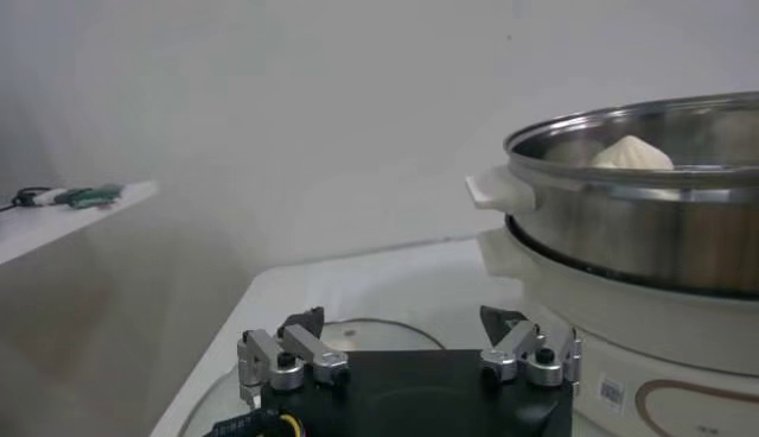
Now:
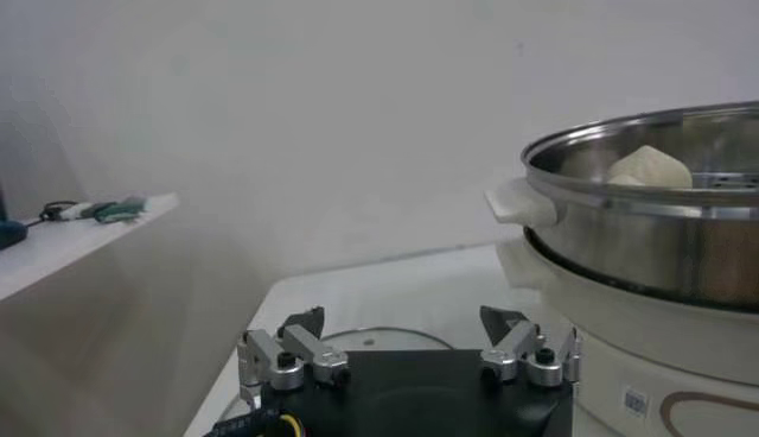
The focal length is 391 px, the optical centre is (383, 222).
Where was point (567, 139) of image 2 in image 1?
[551, 129]
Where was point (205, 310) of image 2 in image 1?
[187, 301]
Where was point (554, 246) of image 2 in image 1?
[534, 233]
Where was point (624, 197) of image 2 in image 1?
[604, 181]
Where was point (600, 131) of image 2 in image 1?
[584, 121]
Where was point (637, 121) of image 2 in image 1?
[621, 112]
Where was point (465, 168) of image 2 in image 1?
[451, 159]
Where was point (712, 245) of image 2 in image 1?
[689, 229]
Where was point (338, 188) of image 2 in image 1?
[323, 178]
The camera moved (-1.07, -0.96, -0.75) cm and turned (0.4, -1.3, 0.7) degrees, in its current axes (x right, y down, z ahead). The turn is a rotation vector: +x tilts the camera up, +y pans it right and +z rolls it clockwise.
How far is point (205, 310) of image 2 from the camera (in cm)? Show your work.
In image 1: (187, 301)
Lens distortion: small
Without the rotation = (187, 301) rotated by (-0.4, 1.3, -0.7) degrees = (199, 305)
Disparity in x = 199 - 205 = -6 px, too small to triangulate
Depth ~ 77.8 cm
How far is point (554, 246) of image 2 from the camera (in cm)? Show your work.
In image 1: (534, 233)
Lens distortion: small
Without the rotation = (534, 233) rotated by (-0.4, 1.3, -0.7) degrees = (544, 234)
Disparity in y = 234 - 246 = -12 px
Pixels from centre = 234 - 222 = 12 px
Depth = (focal length * move down - pixels from centre * move ahead) / disparity = (391 * (-0.96) - 12 * (-0.75)) / (-12) = (-375.36 - (-9)) / (-12) = -366.36 / (-12) = 30.5 cm
